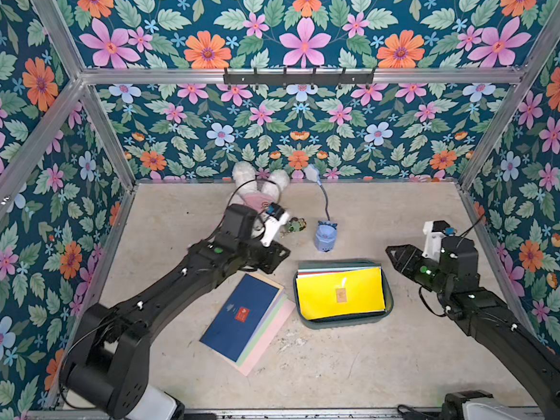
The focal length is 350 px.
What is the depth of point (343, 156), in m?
1.19
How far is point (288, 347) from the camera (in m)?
0.87
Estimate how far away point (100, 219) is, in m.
1.10
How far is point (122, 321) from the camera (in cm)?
46.4
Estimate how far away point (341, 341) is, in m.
0.88
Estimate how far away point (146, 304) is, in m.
0.49
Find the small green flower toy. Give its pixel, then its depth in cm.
(297, 225), 108.6 cm
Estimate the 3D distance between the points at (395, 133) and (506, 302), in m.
0.58
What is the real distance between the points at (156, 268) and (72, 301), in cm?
22.9
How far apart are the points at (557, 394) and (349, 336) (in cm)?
49.4
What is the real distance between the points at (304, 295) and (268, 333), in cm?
13.2
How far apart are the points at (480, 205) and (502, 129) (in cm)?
26.1
